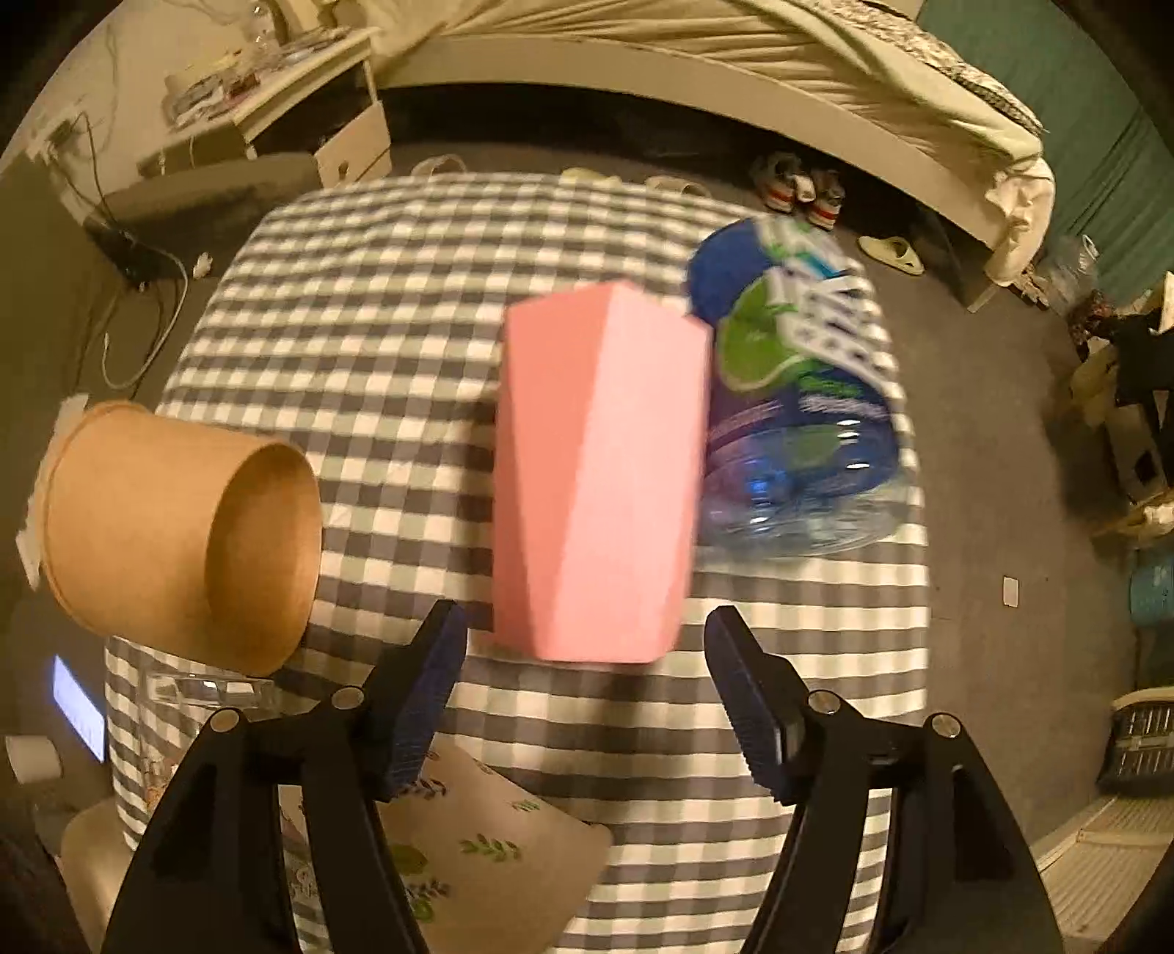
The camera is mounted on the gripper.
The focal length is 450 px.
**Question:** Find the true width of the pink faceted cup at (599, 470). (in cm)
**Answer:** 5.5 cm

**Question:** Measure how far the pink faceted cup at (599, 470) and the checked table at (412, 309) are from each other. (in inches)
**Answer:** 5.3 in

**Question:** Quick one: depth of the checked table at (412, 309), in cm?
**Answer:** 18.0 cm

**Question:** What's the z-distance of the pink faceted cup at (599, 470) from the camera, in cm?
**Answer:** 10.7 cm

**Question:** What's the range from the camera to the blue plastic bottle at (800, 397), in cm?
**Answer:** 10.7 cm

